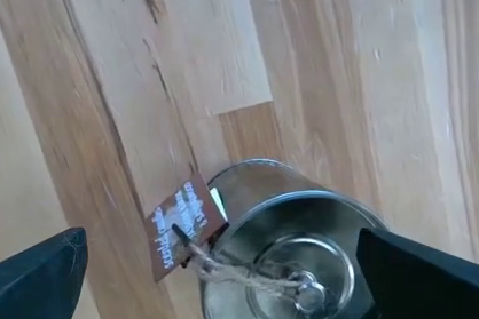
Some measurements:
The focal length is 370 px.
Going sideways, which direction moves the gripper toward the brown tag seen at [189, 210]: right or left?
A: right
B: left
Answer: B
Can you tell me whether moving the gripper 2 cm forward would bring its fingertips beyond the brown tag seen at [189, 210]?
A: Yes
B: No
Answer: B
